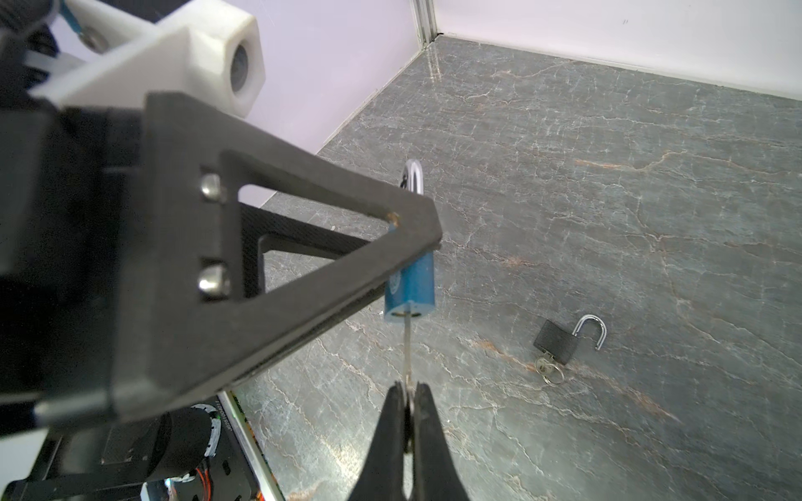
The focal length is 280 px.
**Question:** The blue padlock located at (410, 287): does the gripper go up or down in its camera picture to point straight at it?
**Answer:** up

